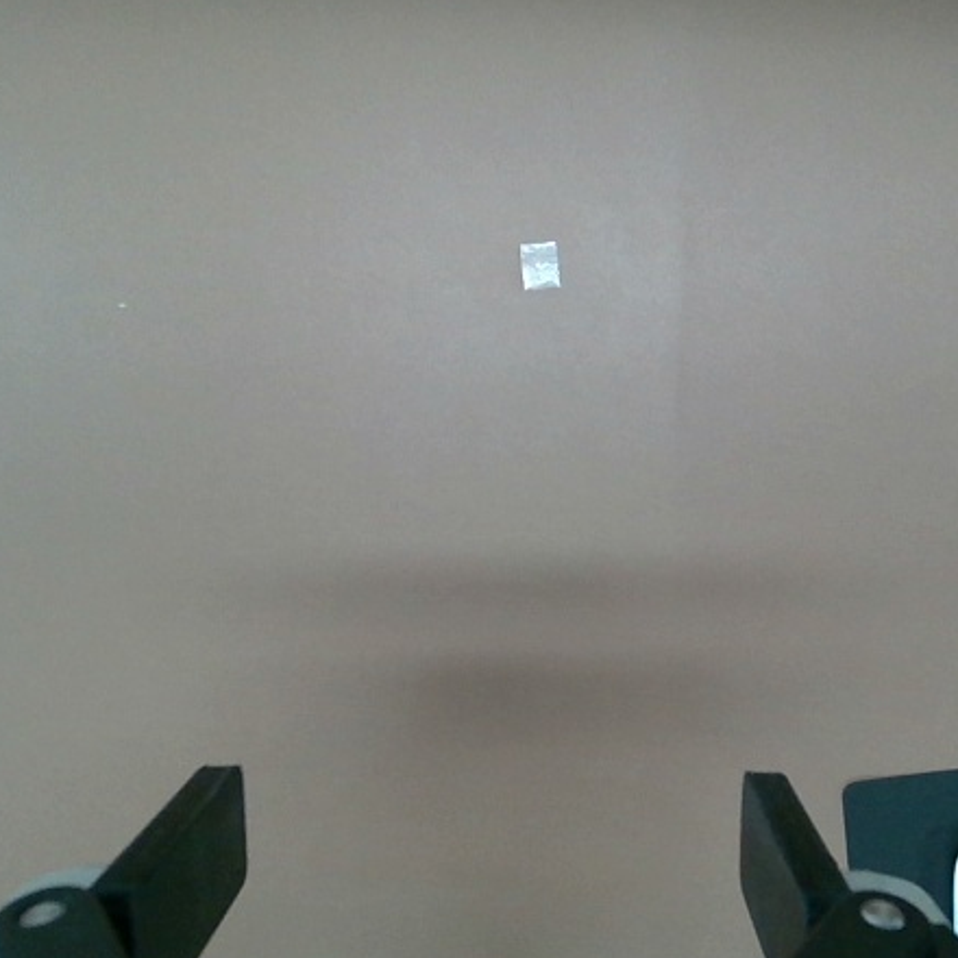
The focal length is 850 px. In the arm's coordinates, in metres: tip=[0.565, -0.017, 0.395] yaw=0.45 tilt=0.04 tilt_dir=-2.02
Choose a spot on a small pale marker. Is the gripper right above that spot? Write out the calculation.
Small pale marker: at (538, 264)
Going straight down, the gripper lands at: (554, 495)
Offset right in the picture ≈ -0.007 m
Offset up in the picture ≈ 0.152 m
Picture right, in the arm's axes = (cos(yaw), sin(yaw)) = (cos(0.45), sin(0.45)) = (0.900, 0.435)
Picture up, in the arm's axes = (-sin(yaw), cos(yaw)) = (-0.435, 0.900)
Move = offset right · picture right + offset up · picture up = -0.007 · (0.900, 0.435) + 0.152 · (-0.435, 0.900) = (-0.072, 0.134) m
New position = tip + move = (0.565, -0.017) + (-0.072, 0.134) = (0.493, 0.117) m
Distance to move = √((-0.072)² + 0.134²) = 0.152 m
Lined up (within 0.02 m)? 0.152 ≥ 0.02, so no
